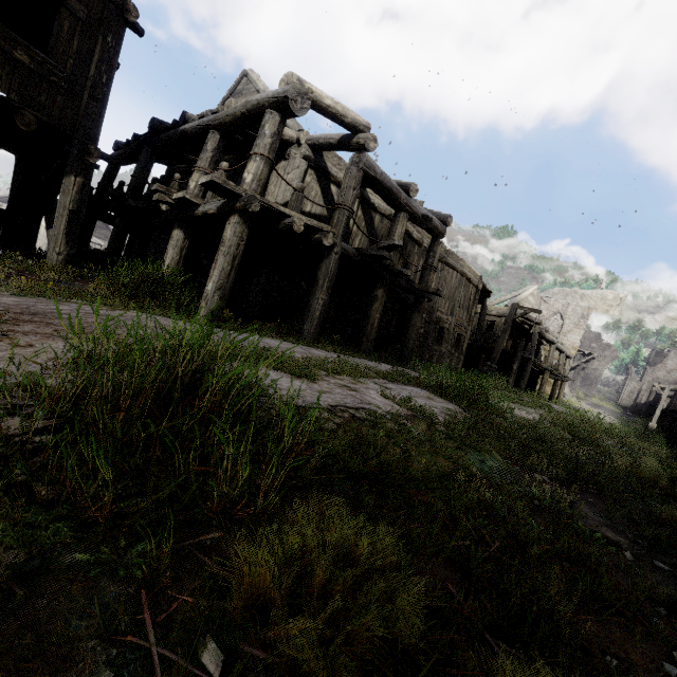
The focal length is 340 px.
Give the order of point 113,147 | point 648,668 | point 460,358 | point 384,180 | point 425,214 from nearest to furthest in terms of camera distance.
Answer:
point 648,668 < point 384,180 < point 425,214 < point 113,147 < point 460,358

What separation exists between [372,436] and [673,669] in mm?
1913

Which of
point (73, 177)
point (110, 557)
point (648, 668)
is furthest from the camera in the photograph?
point (73, 177)

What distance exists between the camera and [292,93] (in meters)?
6.22

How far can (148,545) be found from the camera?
120cm

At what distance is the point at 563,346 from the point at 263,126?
31.8 metres

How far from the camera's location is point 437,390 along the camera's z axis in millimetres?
6453

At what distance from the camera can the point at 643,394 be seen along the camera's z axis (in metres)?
53.4

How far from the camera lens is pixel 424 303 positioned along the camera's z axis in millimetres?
11438

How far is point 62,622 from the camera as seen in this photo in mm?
1038

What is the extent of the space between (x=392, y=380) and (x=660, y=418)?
6065cm

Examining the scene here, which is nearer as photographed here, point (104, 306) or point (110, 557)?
point (110, 557)

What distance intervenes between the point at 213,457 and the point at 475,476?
2.36 m

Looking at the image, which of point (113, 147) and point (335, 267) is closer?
point (335, 267)

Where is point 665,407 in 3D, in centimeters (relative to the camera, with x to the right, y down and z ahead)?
(4519, 956, 4672)

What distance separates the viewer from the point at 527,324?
85.5ft

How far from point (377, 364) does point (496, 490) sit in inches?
184

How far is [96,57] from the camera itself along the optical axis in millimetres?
6672

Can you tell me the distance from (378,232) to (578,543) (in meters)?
11.3

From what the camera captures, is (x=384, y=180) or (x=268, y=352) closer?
(x=268, y=352)

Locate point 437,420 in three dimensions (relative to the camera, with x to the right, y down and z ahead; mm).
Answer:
(1216, 1008, 4160)

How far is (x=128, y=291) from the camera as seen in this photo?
6.01 m

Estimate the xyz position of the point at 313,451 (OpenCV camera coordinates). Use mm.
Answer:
(-157, 712, 2139)
